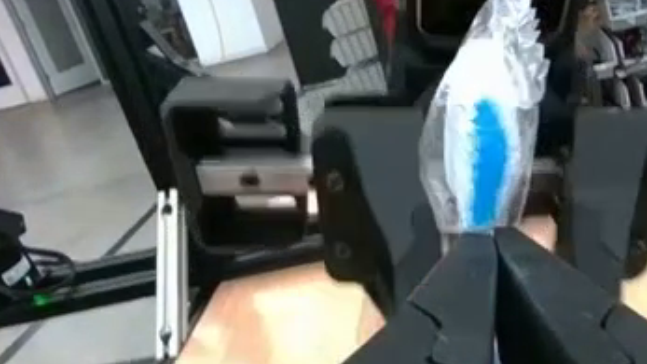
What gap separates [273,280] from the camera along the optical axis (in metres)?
0.603

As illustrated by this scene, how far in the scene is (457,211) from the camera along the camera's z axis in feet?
0.368

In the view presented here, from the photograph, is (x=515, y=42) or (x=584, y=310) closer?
(x=584, y=310)

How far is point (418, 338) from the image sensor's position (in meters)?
0.065

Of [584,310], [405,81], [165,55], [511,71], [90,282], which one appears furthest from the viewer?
[90,282]

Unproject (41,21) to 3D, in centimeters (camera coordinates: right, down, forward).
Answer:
(-208.6, -122.2, 490.8)

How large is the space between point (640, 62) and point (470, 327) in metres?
2.177

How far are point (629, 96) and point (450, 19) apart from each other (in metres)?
2.097

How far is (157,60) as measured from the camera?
0.550 m

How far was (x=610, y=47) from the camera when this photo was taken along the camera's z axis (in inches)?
76.03

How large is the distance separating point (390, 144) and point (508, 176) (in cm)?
4.7

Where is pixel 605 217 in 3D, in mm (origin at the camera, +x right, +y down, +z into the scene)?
(68, 9, 138)

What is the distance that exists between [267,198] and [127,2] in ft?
1.298

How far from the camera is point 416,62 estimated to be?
175mm

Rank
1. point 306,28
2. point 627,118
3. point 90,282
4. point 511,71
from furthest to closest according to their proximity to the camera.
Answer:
point 306,28
point 90,282
point 627,118
point 511,71

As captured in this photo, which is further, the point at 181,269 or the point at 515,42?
the point at 181,269

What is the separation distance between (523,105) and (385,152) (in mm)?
47

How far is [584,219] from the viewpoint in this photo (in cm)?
13.8

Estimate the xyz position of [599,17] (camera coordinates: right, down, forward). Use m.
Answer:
(0.943, -0.562, 1.914)

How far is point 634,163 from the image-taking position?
0.474 ft

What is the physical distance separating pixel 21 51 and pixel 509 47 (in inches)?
214.43

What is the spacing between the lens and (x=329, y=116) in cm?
15.9

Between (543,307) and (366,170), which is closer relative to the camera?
(543,307)
